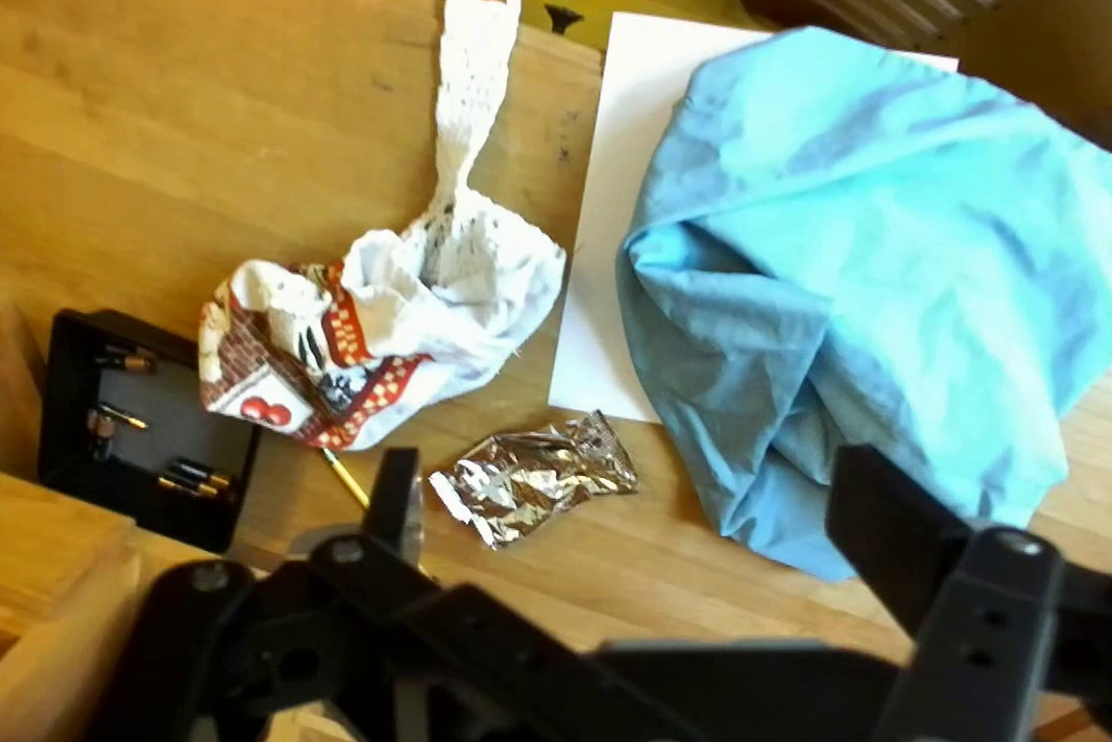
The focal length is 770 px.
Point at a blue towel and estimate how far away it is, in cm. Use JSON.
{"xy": [919, 262], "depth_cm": 45.0}
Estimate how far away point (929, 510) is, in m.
0.127
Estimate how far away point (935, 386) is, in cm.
45.5
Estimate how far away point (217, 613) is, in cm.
10.0
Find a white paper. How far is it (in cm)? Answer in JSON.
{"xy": [637, 124], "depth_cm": 49.8}
